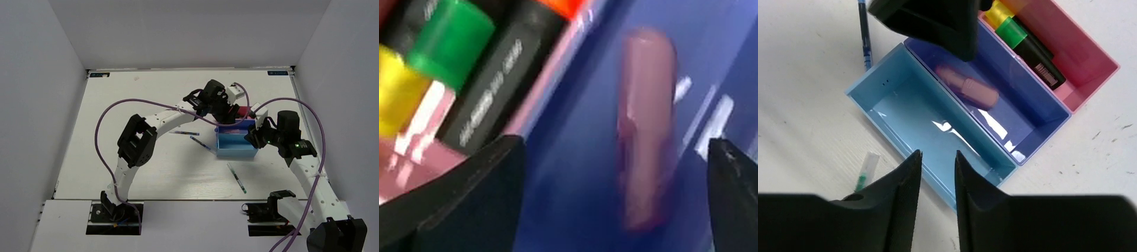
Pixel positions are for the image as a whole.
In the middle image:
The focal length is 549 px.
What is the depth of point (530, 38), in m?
0.229
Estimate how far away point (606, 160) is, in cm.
24.8
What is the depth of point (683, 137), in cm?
25.4
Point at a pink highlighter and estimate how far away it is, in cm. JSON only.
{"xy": [644, 124], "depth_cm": 23.0}
